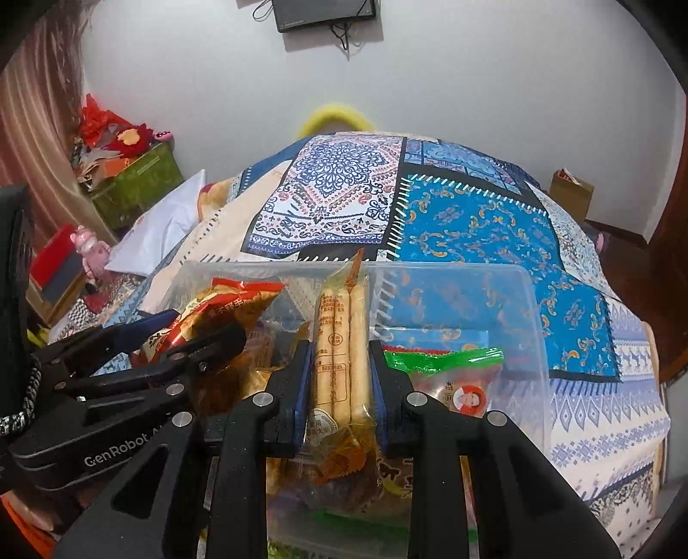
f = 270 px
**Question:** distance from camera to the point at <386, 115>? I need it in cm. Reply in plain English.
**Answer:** The point at <386, 115> lies at roughly 96.1 cm from the camera.

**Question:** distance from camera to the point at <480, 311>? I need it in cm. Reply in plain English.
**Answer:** The point at <480, 311> lies at roughly 19.0 cm from the camera.

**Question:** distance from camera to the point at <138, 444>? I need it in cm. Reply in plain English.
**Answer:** The point at <138, 444> lies at roughly 5.7 cm from the camera.

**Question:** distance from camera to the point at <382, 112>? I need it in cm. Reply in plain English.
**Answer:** The point at <382, 112> lies at roughly 95.4 cm from the camera.

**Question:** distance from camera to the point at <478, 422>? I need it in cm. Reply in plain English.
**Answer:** The point at <478, 422> lies at roughly 6.4 cm from the camera.

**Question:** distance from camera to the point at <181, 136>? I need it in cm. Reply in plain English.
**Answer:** The point at <181, 136> lies at roughly 115.5 cm from the camera.

